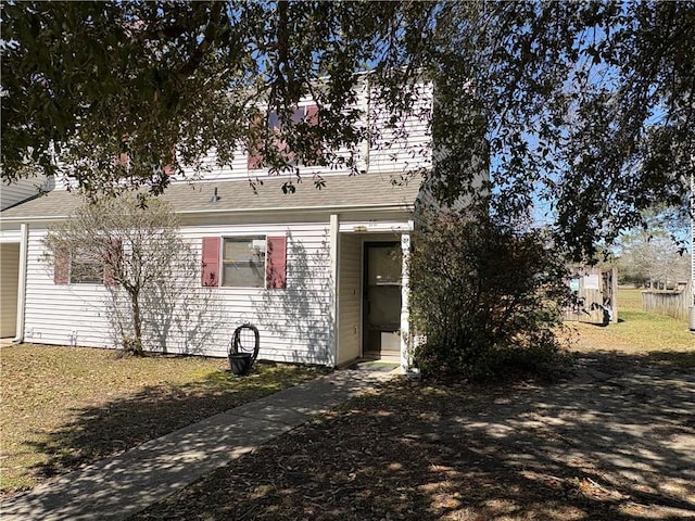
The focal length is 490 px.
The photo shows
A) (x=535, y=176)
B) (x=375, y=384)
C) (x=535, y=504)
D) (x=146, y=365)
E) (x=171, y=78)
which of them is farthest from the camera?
(x=146, y=365)

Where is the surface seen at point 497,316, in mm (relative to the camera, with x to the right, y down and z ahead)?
(2482, 923, 8133)

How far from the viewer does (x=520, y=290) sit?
25.7ft

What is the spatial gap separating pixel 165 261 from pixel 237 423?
566 centimetres

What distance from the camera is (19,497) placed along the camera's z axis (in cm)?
394

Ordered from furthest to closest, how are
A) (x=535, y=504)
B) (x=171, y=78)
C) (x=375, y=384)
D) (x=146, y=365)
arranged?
(x=146, y=365)
(x=375, y=384)
(x=535, y=504)
(x=171, y=78)

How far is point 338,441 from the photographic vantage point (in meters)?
5.19

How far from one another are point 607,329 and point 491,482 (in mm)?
13501

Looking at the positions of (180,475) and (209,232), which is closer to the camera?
(180,475)

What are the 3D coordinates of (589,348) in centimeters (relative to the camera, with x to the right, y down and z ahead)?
(575, 211, 1173)

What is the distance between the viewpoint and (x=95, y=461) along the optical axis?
4.67 meters

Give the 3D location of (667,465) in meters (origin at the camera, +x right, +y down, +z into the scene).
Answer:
(2.87, 1.84, 4.42)

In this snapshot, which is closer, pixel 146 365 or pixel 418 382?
pixel 418 382

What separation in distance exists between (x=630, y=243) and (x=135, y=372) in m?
53.5

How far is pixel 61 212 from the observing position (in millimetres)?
11930

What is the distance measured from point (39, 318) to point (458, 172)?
433 inches

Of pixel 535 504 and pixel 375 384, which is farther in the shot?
pixel 375 384

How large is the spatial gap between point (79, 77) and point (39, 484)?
11.2ft

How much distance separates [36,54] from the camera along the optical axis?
2.44m

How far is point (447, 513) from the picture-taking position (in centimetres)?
348

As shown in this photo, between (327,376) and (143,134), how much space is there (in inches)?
213

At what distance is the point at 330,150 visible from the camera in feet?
21.4

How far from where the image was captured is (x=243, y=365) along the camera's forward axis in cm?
866
